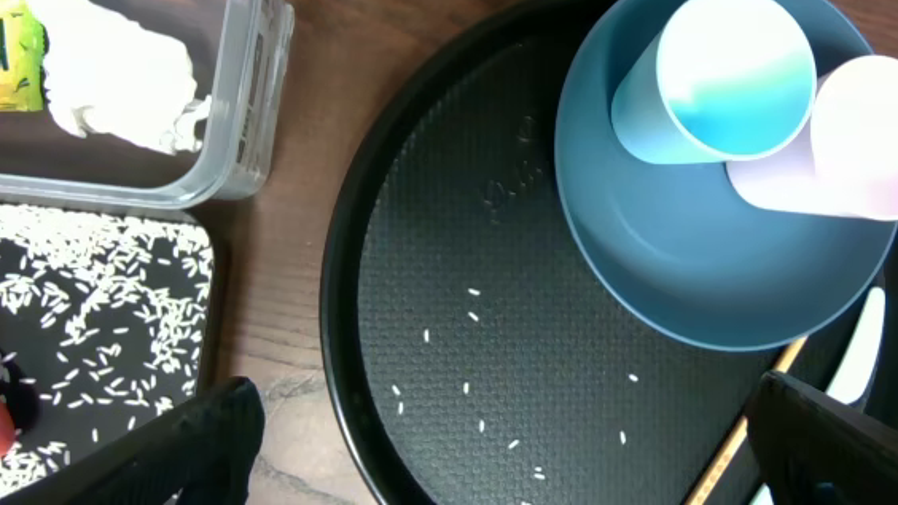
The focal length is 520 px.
Q: Which side of the gripper, from the camera's view, would a correct description put the white tissue on, left or right?
A: left
Q: If I slice the image with a vertical cut through the gripper, which piece, left or right, would contain the light-blue cup at x=714, y=99?
A: right
Q: Which side of the pink cup at x=862, y=168 is its far side from the gripper, left or right, as the camera sees it?
A: right
Q: Which one, the white tissue or the light-blue cup at x=714, y=99, is not the rightmost of the two?
A: the white tissue
Q: To approach the pink cup at x=862, y=168, should a gripper at the image's centre head right or left in the picture?
A: right
